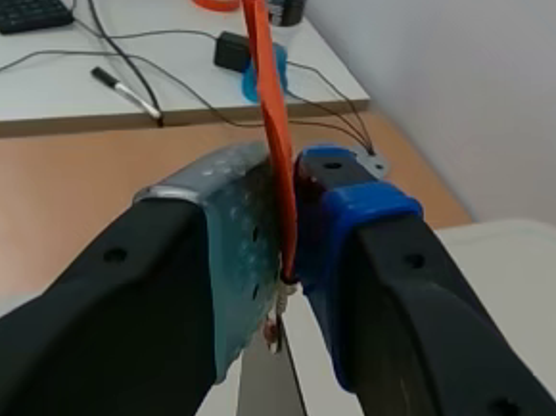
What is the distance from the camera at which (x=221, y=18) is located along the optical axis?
128.9 cm

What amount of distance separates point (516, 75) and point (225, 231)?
33.52 inches

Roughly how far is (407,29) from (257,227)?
102.2 centimetres

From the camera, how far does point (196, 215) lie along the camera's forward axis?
10.2 cm

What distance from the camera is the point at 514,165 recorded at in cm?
91.8

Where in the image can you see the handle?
(273, 115)

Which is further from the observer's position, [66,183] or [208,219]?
[66,183]

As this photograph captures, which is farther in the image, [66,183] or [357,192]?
[66,183]

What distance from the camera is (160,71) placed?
1.13m

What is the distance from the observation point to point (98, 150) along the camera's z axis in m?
0.98

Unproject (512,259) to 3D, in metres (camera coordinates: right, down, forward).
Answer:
(0.201, 0.044, 0.628)

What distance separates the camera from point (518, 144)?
2.967ft

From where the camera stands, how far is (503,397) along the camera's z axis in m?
0.07

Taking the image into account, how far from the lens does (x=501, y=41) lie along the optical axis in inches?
35.49

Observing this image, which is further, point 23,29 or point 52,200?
point 23,29

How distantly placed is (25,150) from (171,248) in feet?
3.01

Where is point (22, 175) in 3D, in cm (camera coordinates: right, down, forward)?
(-30.1, -4.0, 92.6)

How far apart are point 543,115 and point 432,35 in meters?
0.24
